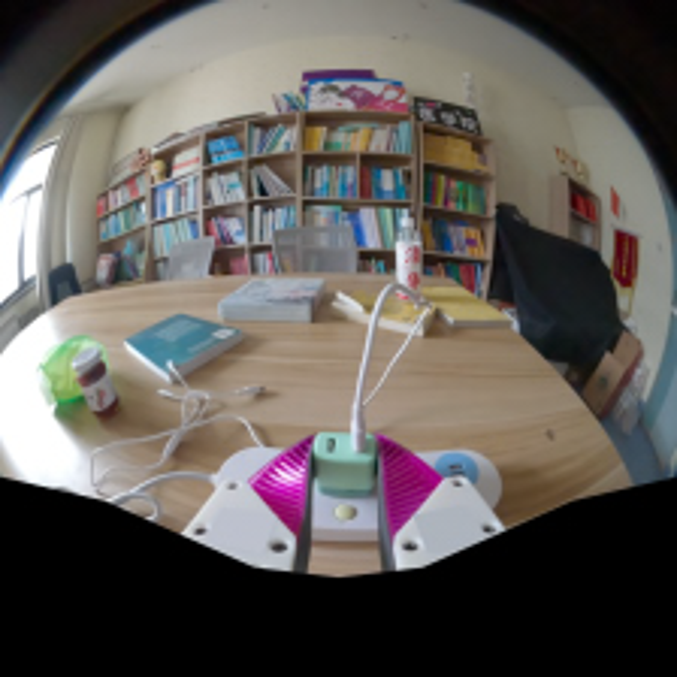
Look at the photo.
The camera is separated from the spot at pixel (421, 179) by 63 in.
The spot at pixel (291, 346) is at a depth of 18 in.
The spot at pixel (418, 376) lies at roughly 15 in from the camera.
The segment joining the spot at pixel (421, 179) and the spot at pixel (291, 346) has a length of 69 in.
The estimated depth of the spot at pixel (291, 152) from the camera is 60 in.
In this image, the depth of the spot at pixel (134, 252) is roughly 76 in.
The 3D distance between the spot at pixel (182, 385) and the spot at pixel (134, 252) comes to 102 in.
In this image, the depth of the spot at pixel (182, 385) is roughly 13 in.
